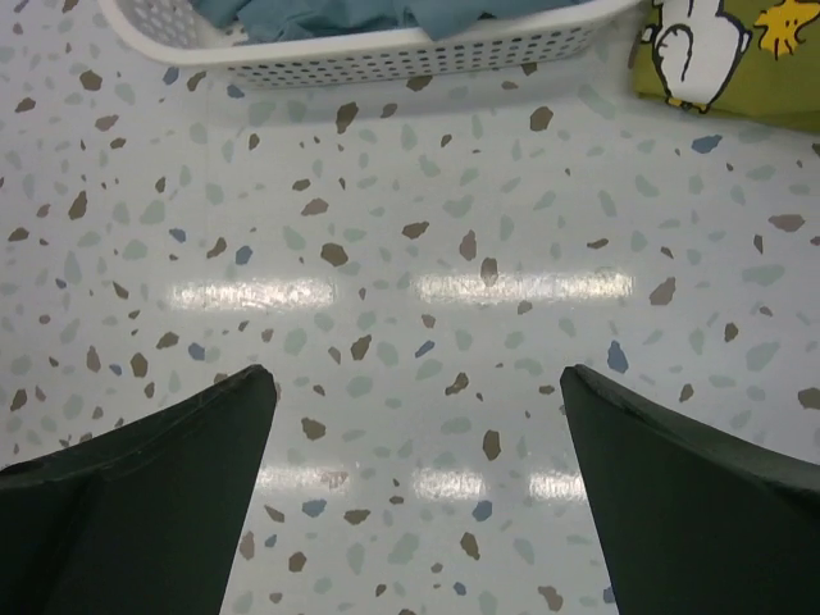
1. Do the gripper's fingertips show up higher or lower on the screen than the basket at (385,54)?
The gripper's fingertips are lower in the image.
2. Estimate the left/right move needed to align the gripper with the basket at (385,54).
Roughly 2.1cm to the left.
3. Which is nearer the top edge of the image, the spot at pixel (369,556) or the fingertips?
The fingertips are nearer the top of the image than the spot at pixel (369,556).
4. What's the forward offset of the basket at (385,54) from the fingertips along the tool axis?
That'd be 23.6cm.
